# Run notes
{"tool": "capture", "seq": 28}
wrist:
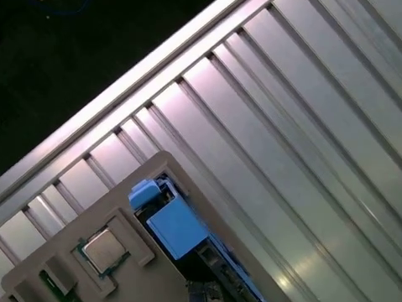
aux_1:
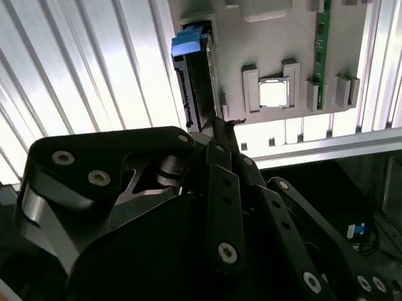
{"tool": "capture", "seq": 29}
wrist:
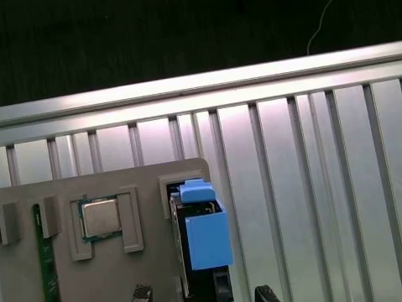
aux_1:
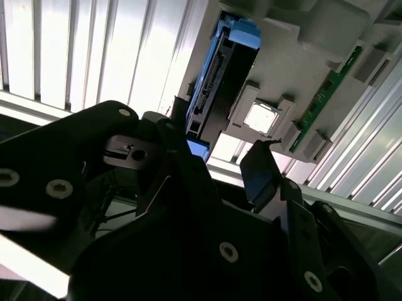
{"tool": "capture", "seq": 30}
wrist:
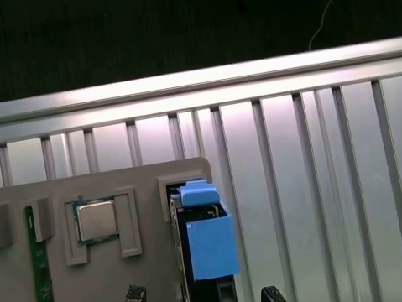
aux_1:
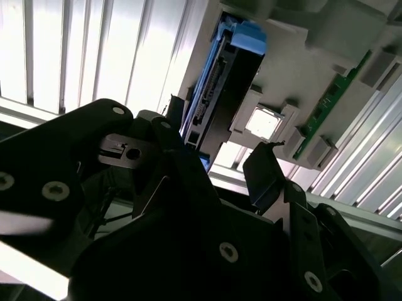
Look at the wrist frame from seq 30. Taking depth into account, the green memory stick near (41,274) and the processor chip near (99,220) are 65 mm apart.
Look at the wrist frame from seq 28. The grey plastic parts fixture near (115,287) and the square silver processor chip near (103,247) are 39 mm apart.
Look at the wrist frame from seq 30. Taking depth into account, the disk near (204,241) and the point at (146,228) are 156 mm apart.
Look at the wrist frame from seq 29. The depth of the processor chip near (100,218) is 294 mm.
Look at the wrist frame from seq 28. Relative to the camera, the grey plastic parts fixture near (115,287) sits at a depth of 304 mm.
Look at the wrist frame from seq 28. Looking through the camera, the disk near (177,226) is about 170 mm away.
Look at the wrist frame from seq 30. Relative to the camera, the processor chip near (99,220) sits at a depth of 280 mm.
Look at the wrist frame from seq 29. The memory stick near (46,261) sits 280 mm from the camera.
